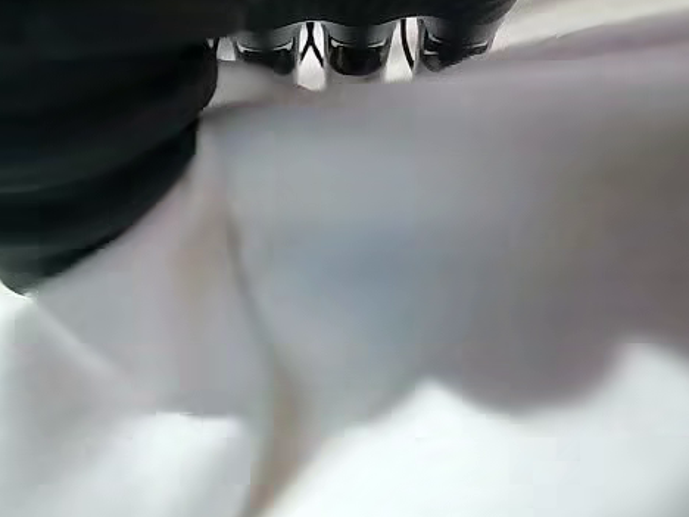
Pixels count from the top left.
**Question:** What's the range from the camera to the point at (x=457, y=476), in m?
**Answer:** 0.065 meters

**Question:** What's the range from the camera to the point at (x=221, y=479), in m?
**Answer:** 0.069 meters

**Question:** What's the range from the camera to the point at (x=554, y=89), in m?
**Answer:** 0.076 meters

**Question:** What's the range from the camera to the point at (x=592, y=158), in m?
**Answer:** 0.077 meters

